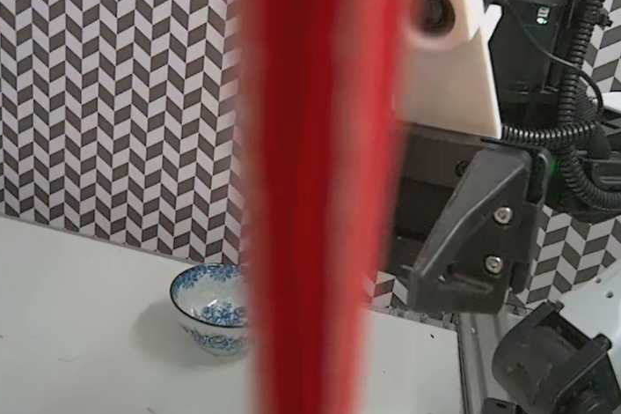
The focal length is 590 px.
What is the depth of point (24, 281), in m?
0.680
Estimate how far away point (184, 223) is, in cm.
85.5
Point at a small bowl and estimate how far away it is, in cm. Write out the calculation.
Location: (206, 293)
Opposite edges: (209, 263), (210, 352)
Size in the image = sqrt((210 - 209)^2 + (352 - 263)^2) = 89 px
Real size: about 9.8 cm
Depth = focal length * real size / size in the image = 590 * 9.8 / 89 = 65.0 cm
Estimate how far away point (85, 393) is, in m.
0.538
